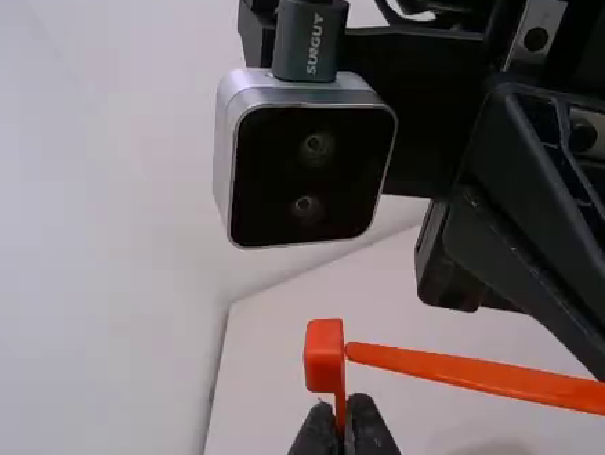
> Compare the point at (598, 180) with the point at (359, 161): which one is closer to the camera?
The point at (598, 180).
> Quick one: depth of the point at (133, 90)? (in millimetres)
Maybe 889 millimeters.
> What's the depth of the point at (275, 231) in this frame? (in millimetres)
142 millimeters from the camera.
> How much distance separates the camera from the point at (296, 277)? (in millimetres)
Around 1022 millimeters.
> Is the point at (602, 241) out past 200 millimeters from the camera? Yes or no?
no
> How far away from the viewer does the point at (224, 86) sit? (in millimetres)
The depth is 134 millimeters.
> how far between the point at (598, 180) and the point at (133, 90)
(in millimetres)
Straight line: 868 millimeters.
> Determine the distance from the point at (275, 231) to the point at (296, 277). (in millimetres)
About 885 millimeters, straight-line.
